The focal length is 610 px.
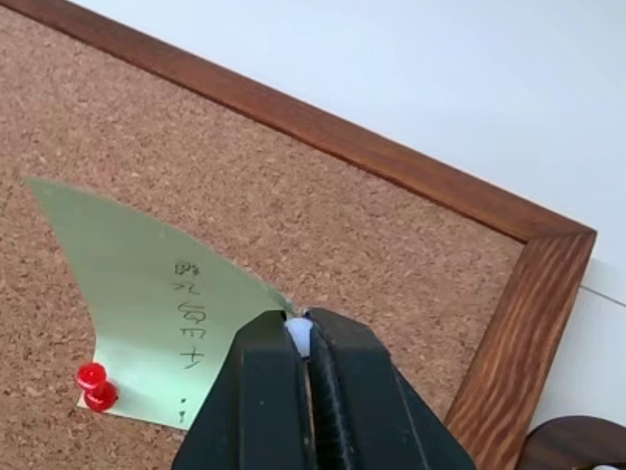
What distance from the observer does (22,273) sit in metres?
0.157

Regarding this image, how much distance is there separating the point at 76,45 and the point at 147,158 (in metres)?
0.072

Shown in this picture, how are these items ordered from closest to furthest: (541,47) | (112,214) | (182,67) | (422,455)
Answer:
1. (422,455)
2. (112,214)
3. (182,67)
4. (541,47)

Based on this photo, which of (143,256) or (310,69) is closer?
(143,256)

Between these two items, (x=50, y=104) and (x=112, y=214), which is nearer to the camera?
(x=112, y=214)

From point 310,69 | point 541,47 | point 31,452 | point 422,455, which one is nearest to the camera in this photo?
point 422,455

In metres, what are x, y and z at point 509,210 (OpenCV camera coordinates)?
(0.062, -0.007, 0.203)

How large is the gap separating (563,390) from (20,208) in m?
0.166

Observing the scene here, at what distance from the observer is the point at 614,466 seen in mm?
152

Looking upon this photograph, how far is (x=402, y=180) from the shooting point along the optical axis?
8.09 inches

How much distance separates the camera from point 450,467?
65 mm

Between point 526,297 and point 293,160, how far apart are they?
83mm

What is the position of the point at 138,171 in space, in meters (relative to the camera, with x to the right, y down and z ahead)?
(-0.056, -0.020, 0.191)

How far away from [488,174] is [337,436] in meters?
0.183

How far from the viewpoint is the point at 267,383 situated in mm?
72

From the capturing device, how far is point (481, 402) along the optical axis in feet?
0.504

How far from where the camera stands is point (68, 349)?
145 mm

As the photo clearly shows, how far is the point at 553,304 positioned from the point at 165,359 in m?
0.111

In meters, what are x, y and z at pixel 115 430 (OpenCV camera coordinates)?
(-0.045, 0.045, 0.133)

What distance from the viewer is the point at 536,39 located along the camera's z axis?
0.312 meters

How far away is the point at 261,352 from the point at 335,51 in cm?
22.2

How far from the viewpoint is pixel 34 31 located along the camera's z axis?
9.22 inches

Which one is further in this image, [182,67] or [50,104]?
[182,67]
